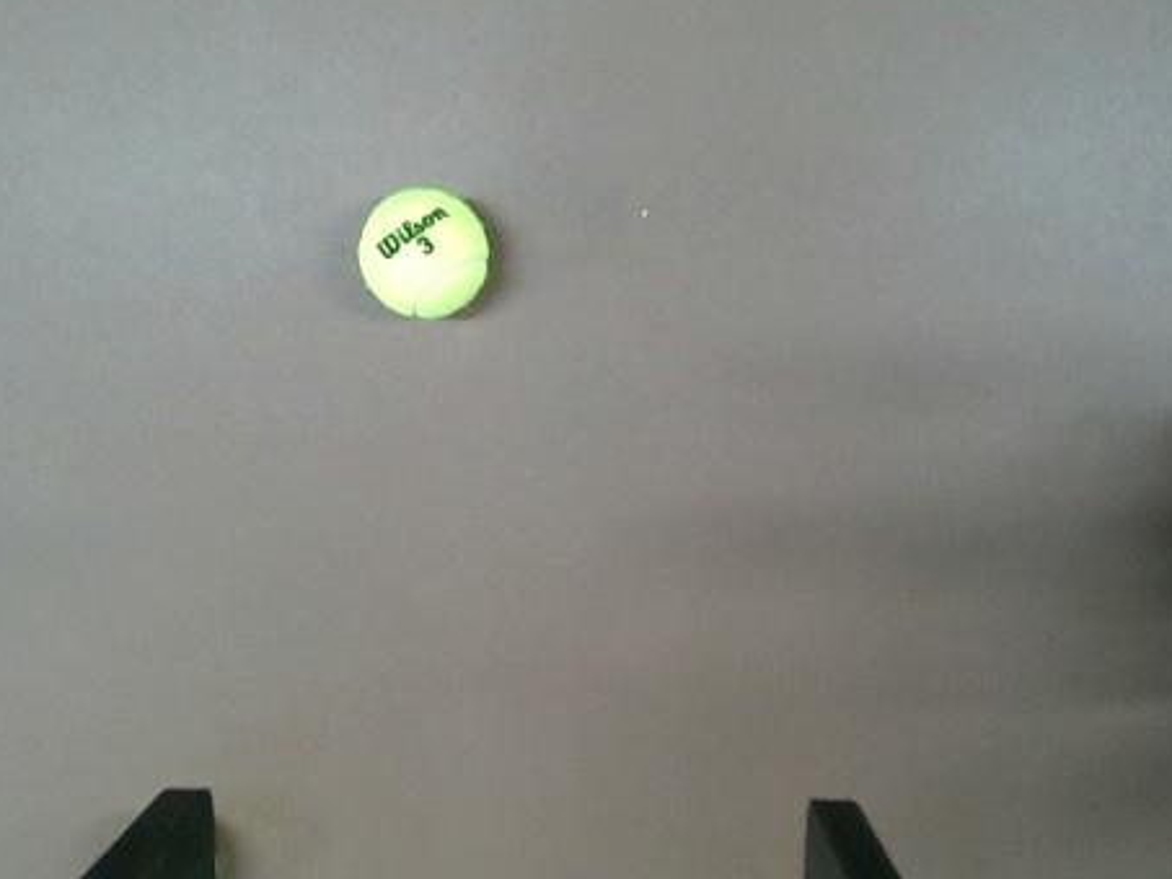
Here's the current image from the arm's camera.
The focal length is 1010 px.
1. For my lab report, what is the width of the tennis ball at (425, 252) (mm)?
68
